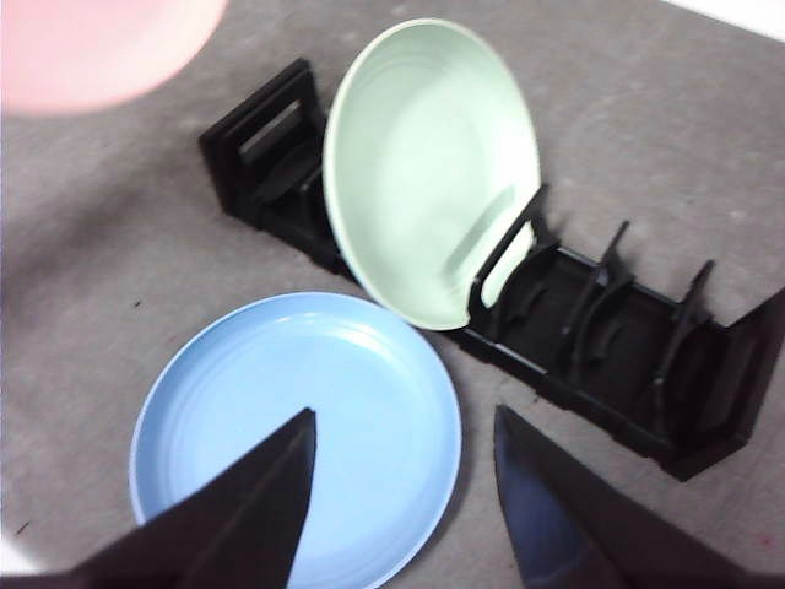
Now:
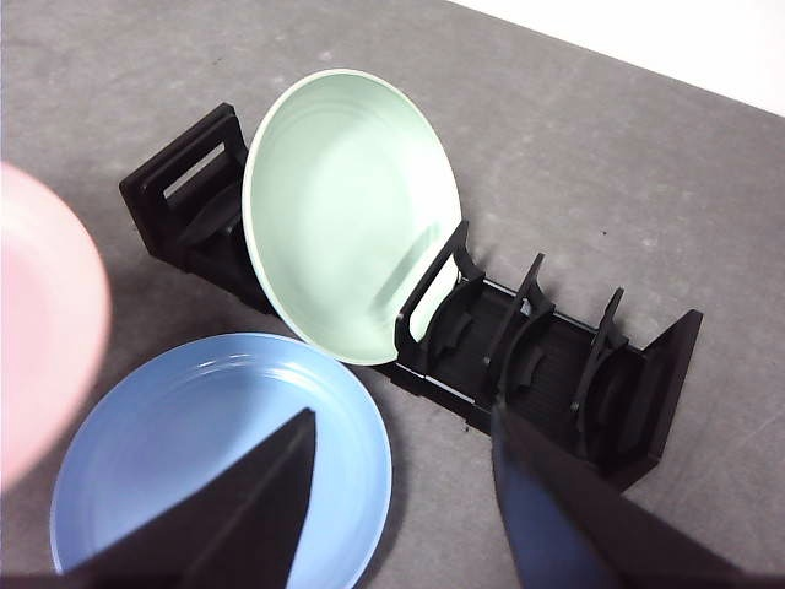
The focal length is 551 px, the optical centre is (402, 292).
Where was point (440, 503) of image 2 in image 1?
hidden
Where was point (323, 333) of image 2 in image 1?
[394, 294]
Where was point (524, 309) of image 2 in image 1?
[600, 280]
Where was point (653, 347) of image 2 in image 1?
[739, 326]
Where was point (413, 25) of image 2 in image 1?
out of view
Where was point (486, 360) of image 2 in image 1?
[565, 330]
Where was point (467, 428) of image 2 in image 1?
[536, 399]
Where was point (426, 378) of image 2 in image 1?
[496, 346]
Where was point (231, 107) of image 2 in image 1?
[306, 62]
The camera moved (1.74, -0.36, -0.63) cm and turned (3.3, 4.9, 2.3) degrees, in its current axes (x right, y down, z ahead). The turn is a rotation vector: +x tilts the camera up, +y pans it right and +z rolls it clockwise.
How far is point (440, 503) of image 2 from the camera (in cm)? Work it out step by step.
Same point in image 1: hidden, so can't triangulate
Estimated depth ~ 36.1 cm
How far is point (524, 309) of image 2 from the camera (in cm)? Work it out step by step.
Same point in image 1: (600, 280)
Lens distortion: small
With the camera's turn undone = (600, 280) rotated by (-3.3, -4.9, -2.3) degrees = (548, 305)
Shift in x = 548 - 524 = 24 px
Pixels from centre = 548 - 402 = 146 px
Depth = (focal length * move right - pixels from centre * move ahead) / shift = (551 * 1.74 - 146 * (-0.63)) / 24 = (958.74 - (-91.98)) / 24 = 1050.72 / 24 = 43.8 cm
